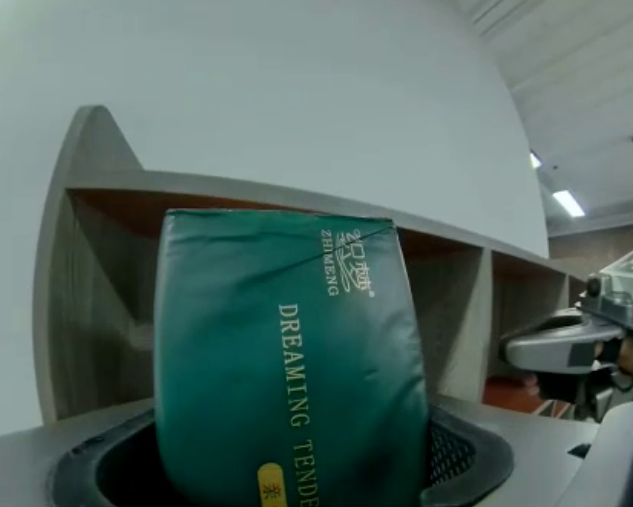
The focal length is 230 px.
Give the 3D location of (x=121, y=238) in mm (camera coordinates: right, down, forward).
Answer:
(-153, -17, 147)

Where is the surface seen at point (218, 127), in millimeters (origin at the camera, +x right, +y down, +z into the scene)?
(-121, -165, 266)

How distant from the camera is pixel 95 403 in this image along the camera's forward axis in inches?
3.70

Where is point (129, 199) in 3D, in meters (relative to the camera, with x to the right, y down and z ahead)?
(-0.105, -0.034, 0.107)

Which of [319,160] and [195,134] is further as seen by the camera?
[319,160]

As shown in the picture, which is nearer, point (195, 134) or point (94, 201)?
point (94, 201)

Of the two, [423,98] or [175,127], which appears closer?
[175,127]

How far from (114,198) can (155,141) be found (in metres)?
0.187

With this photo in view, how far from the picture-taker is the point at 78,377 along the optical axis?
8.3 cm

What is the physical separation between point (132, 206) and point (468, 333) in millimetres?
285

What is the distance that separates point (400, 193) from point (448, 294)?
0.630 ft

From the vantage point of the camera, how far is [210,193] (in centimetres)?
11.2

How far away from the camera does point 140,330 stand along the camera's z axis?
0.579ft

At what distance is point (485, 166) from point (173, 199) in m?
0.629

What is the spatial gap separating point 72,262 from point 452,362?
31.3 cm

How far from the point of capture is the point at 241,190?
11.9cm

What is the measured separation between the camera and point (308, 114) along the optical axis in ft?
1.051

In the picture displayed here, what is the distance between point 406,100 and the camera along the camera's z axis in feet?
1.357

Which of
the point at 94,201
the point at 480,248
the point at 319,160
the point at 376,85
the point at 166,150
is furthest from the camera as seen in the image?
the point at 376,85

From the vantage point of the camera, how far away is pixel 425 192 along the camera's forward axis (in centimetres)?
38.2

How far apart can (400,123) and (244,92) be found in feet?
0.883

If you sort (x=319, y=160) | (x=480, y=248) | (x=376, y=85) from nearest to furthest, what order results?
1. (x=480, y=248)
2. (x=319, y=160)
3. (x=376, y=85)

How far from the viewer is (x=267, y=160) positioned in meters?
0.284
